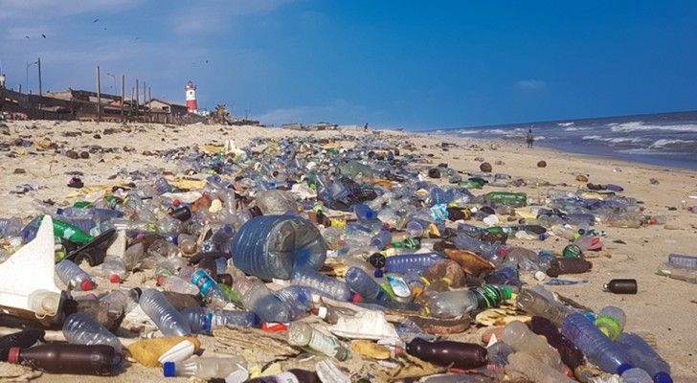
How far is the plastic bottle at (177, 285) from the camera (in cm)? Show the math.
Opposite edges: (160, 284), (199, 290)
Actual span ≈ 22.3 cm
Apparent span = √((199 − 160)² + (290 − 284)²) = 39 px
Focal length ≈ 490 px
Depth = focal length × actual span ÷ apparent span = 490 × 22.3 ÷ 39 = 280.2 cm
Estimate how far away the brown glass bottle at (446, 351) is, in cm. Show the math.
Opposite edges: (404, 349), (487, 359)
Actual span ≈ 35.0 cm
Apparent span = √((487 − 404)² + (359 − 349)²) = 84 px
Depth = focal length × actual span ÷ apparent span = 490 × 35.0 ÷ 84 = 204.2 cm
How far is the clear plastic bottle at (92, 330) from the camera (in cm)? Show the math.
Opposite edges: (62, 331), (120, 342)
Actual span ≈ 24.4 cm
Apparent span = √((120 − 62)² + (342 − 331)²) = 59 px
Depth = focal length × actual span ÷ apparent span = 490 × 24.4 ÷ 59 = 202.6 cm
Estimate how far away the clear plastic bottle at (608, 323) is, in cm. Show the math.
Opposite edges: (599, 312), (623, 330)
Actual span ≈ 14.8 cm
Apparent span = √((623 − 599)² + (330 − 312)²) = 30 px
Depth = focal length × actual span ÷ apparent span = 490 × 14.8 ÷ 30 = 241.7 cm
